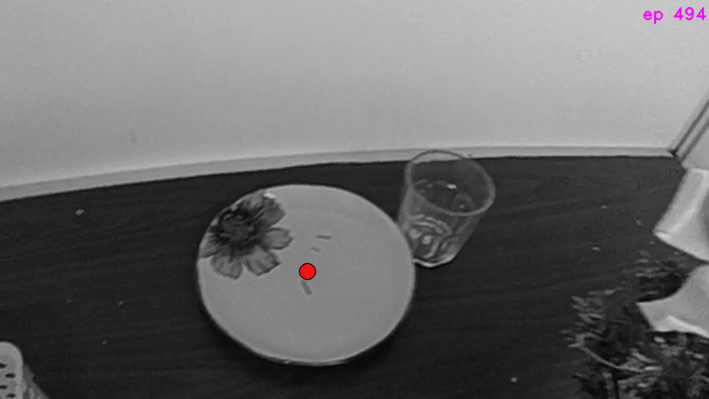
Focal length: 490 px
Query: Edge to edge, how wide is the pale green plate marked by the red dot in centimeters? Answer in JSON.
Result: {"answer_cm": 19.5}
